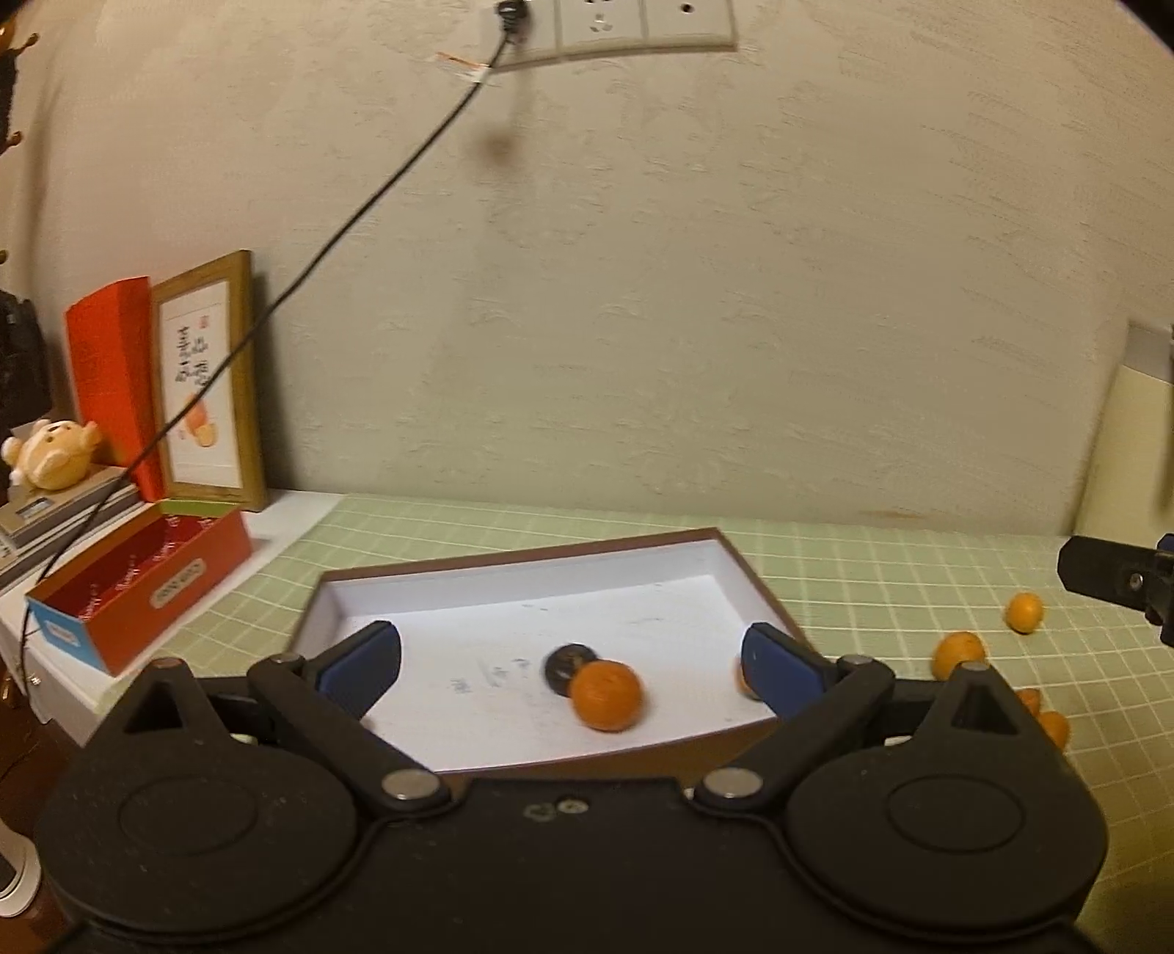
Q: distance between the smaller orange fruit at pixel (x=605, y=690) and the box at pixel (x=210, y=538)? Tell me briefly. Best guess: 43.2 centimetres.
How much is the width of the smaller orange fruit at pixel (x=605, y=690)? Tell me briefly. Approximately 4.1 centimetres.
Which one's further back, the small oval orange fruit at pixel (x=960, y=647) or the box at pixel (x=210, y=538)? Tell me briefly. Farther: the box
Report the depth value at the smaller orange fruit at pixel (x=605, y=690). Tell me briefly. Maybe 29.1 centimetres.
